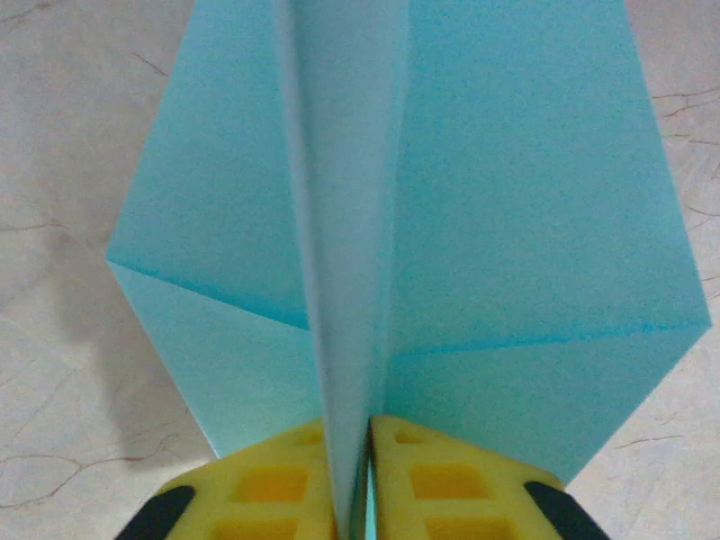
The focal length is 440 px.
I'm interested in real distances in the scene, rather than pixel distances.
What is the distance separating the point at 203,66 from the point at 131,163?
2.2cm

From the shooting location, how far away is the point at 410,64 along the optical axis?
3.21 inches

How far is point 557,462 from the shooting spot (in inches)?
4.08

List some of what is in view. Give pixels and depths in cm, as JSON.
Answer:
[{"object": "paper plane", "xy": [505, 225], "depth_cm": 8.7}]

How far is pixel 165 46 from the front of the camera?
0.248ft

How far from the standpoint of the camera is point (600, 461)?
0.113 metres

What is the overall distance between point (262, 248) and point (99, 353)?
0.039 m

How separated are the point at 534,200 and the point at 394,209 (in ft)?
0.092

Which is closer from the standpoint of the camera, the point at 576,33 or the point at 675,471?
the point at 576,33

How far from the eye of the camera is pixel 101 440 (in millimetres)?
91

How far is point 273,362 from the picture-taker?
9.0 cm

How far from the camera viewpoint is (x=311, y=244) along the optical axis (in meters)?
0.087

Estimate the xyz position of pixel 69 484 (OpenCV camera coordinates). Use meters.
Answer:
(-0.060, 0.045, 0.092)

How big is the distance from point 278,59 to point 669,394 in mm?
122

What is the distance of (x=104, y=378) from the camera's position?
0.088m

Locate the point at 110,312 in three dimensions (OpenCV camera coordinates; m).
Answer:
(-0.047, 0.008, 0.085)
